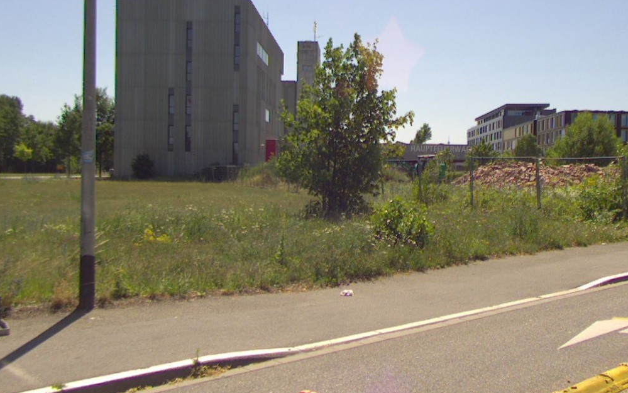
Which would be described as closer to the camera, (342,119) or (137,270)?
(137,270)

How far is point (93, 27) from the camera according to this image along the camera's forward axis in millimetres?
6475

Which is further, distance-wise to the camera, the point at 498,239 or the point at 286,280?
the point at 498,239

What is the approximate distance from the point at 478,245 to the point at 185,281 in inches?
225

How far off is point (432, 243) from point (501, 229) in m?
3.27

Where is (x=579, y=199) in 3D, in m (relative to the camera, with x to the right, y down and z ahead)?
(7.20, 0.09, 16.57)

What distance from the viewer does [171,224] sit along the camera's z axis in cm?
1239

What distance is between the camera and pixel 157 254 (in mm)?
8905

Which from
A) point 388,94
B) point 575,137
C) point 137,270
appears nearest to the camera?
point 137,270

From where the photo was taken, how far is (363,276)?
9.04 m

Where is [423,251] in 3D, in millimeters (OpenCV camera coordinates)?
(1779, 856, 10072)

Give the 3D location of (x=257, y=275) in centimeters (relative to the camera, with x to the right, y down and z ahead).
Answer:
(-73, 100, 829)

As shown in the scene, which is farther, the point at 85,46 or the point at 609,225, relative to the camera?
the point at 609,225

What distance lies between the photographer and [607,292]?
820 cm

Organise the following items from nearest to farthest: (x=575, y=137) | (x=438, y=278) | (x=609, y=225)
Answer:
(x=438, y=278) < (x=609, y=225) < (x=575, y=137)

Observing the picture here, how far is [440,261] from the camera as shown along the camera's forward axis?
398 inches

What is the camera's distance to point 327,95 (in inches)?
747

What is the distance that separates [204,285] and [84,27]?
3.14 metres

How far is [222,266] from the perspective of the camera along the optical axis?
8255 millimetres

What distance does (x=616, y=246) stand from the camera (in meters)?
12.7

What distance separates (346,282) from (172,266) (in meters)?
2.38

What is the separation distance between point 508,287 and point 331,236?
2947mm

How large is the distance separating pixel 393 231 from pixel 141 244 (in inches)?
169
